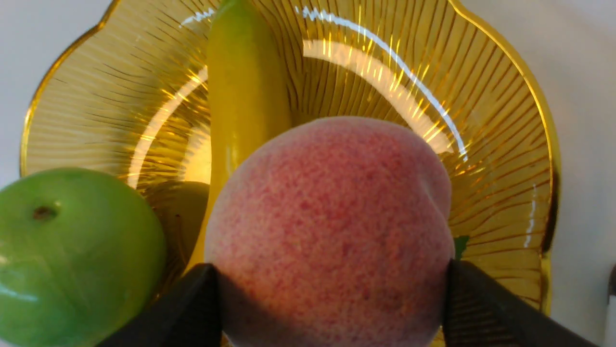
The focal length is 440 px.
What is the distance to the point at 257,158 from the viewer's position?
11.3 centimetres

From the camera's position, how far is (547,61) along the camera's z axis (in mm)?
189

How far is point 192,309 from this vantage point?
8.7cm

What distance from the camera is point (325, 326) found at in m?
0.10

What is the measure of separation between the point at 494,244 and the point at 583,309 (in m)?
0.05

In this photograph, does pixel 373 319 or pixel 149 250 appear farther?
pixel 149 250

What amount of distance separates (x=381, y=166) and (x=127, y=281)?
0.13 m

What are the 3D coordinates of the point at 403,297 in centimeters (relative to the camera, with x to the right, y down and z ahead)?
(2.2, 2.7, 10.0)

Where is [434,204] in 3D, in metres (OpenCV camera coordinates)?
(0.033, 0.007, 0.113)

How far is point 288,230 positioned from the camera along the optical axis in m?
0.10

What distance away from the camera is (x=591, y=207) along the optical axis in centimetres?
18.0

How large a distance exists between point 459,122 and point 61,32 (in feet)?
0.73

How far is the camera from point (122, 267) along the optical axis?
0.588 ft

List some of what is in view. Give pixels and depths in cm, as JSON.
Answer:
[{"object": "peach", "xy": [332, 231], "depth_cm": 9.8}]

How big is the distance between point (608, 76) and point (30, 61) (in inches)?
11.52

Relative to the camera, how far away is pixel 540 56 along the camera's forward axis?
19.0 cm

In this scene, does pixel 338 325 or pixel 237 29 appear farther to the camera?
pixel 237 29
